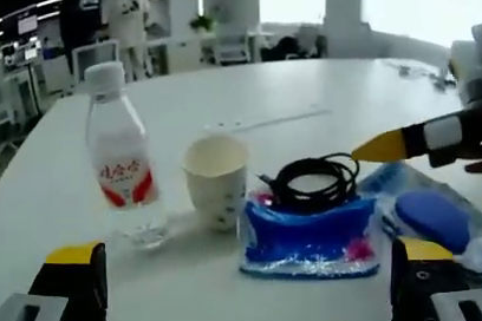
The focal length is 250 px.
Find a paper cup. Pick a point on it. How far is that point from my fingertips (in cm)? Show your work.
Where the fingertips would meet: pixel (236, 235), depth ~ 12.4 cm
Paper cup: pixel (216, 182), depth ~ 20.8 cm
Forward = object depth - fingertip depth = 20.8 - 12.4 = 8.4 cm
Right of the fingertips ~ -1.8 cm
Down from the fingertips ~ -1.4 cm
Distance = sqrt(forward**2 + right**2 + down**2) = sqrt(8.4**2 + (-1.8)**2 + (-1.4)**2) = 8.7 cm
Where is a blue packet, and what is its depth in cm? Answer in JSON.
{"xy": [307, 238], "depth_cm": 22.1}
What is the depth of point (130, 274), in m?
0.195
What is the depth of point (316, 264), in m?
0.201
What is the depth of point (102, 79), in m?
0.157
